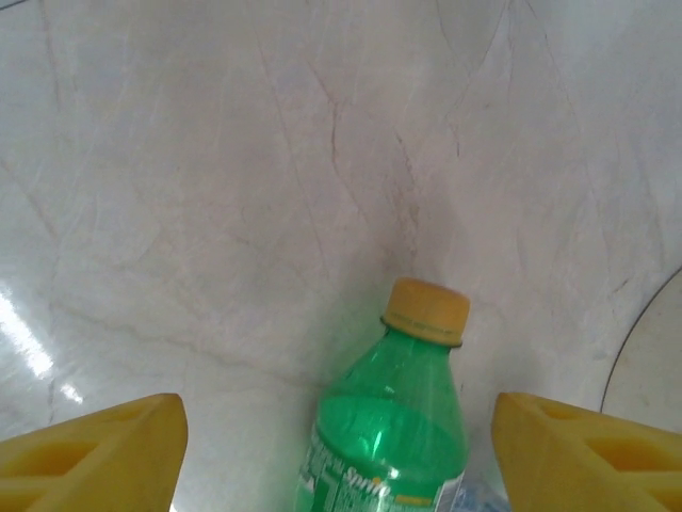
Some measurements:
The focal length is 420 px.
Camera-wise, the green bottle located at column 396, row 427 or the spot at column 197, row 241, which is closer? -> The nearer one is the green bottle located at column 396, row 427.
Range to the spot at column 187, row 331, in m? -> 0.169 m, roughly.
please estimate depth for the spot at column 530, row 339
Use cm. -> Around 21.8 cm.
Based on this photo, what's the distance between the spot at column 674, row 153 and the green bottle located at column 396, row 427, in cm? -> Somewhere around 21.3 cm.
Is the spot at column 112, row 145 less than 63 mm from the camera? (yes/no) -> no
